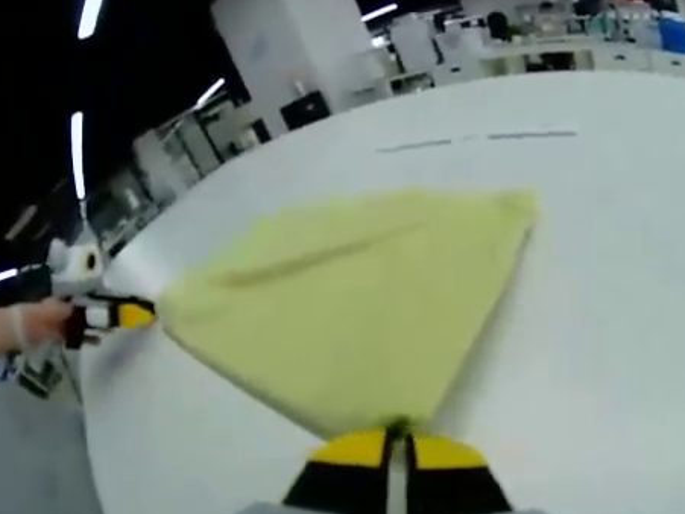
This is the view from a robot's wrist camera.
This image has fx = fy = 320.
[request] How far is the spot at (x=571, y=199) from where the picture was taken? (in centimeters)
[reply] About 20.0 cm.
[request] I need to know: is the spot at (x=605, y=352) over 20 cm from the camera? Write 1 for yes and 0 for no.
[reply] 0
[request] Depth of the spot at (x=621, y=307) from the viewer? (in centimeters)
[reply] Somewhere near 11.4 cm.
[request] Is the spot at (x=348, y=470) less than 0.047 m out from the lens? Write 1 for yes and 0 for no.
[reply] 0
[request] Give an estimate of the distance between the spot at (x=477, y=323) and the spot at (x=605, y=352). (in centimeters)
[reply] Around 6.6 cm.
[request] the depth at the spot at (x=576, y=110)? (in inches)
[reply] 13.7 in from the camera.
